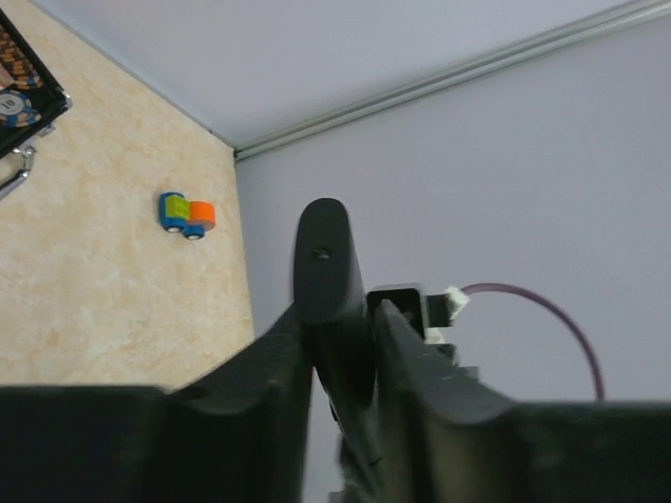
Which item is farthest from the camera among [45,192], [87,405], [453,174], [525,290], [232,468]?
[453,174]

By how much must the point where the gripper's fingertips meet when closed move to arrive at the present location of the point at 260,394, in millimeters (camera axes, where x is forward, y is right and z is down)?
(-74, -15, 4)

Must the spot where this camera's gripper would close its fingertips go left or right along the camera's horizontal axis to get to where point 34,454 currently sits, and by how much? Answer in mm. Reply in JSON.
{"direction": "left", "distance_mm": 24}

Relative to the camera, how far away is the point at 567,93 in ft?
2.737

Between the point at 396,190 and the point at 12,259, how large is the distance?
0.652 metres

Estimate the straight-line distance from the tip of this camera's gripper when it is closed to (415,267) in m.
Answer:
0.735

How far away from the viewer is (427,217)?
2.886ft

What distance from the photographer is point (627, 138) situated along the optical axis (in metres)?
0.783

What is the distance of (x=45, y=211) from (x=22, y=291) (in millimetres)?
102

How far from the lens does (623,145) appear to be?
2.568 feet

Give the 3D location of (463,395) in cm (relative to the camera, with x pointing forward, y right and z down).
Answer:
(7.8, 2.2, 2.5)

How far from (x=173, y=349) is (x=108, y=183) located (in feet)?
0.823

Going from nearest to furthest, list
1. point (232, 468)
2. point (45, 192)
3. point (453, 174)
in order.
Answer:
point (232, 468)
point (45, 192)
point (453, 174)

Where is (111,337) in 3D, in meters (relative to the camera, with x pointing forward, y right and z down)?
(0.563, -0.278, 0.107)

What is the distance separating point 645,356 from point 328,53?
0.732 m

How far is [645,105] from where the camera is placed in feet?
2.569

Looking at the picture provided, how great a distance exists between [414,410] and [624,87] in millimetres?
945

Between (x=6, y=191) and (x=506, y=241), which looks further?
(x=506, y=241)

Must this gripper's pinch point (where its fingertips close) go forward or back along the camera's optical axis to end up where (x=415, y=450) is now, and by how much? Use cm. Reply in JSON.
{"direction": "back", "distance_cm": 8.0}

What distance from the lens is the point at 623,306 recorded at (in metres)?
0.735

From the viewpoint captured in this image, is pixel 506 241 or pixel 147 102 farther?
pixel 506 241

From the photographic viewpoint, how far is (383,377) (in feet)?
0.374

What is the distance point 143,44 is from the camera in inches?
27.55

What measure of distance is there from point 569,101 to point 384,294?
2.339ft

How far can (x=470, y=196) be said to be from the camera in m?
0.859

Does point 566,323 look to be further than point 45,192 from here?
Yes

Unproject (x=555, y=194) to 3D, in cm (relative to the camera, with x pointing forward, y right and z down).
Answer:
(80.6, 39.6, -10.3)
